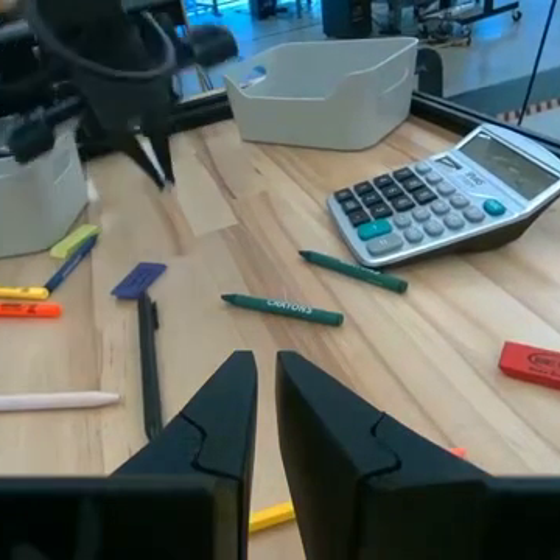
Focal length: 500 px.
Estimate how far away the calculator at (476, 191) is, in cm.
33.8
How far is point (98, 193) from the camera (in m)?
0.576
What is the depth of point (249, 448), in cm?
7.1
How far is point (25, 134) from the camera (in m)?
0.354
